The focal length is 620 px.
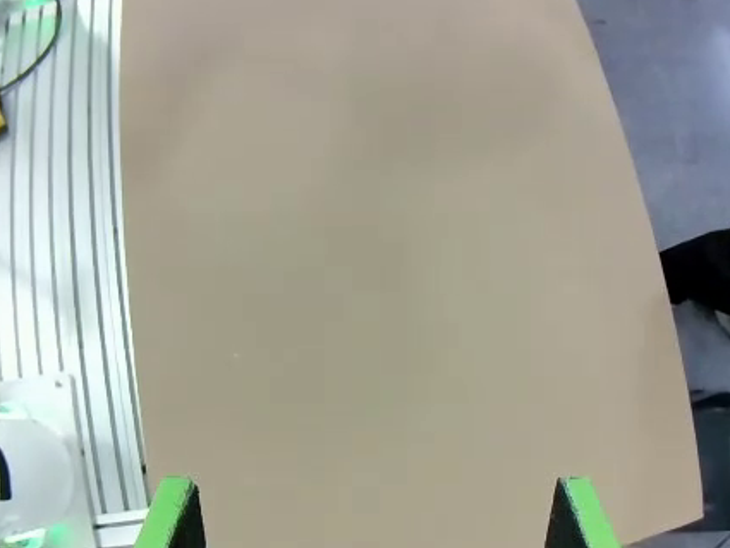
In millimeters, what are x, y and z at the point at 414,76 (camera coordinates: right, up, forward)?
(59, 235, 714)

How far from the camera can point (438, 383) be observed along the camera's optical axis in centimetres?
62.3

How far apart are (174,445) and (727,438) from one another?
44.60 inches

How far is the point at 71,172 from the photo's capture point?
0.786 m

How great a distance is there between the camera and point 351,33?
0.721 m

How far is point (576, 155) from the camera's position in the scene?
71.4cm

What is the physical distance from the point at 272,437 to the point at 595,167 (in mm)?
485

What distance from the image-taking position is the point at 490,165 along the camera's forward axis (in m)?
0.694

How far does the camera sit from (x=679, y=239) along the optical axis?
67.12 inches

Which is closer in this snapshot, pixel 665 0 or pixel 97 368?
pixel 97 368

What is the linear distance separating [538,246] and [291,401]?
31.7cm

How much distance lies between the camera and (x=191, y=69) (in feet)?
2.255

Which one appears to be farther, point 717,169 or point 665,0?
point 665,0

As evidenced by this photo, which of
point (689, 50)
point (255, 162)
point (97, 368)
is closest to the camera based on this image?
point (255, 162)

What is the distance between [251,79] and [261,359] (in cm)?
32.2

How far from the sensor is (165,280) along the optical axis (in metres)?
0.621

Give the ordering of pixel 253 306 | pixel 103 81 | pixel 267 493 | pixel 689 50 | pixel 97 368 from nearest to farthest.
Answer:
pixel 267 493
pixel 253 306
pixel 97 368
pixel 103 81
pixel 689 50

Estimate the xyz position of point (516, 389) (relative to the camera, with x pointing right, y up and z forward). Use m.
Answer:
(0.159, -0.118, 0.631)

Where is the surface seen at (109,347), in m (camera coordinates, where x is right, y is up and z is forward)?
(-0.320, -0.088, 0.731)

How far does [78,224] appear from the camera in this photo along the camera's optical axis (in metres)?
0.768

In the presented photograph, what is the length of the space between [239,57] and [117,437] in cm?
48.0

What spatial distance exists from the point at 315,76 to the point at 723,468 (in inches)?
45.22

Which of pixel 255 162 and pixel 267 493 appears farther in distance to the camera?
pixel 255 162
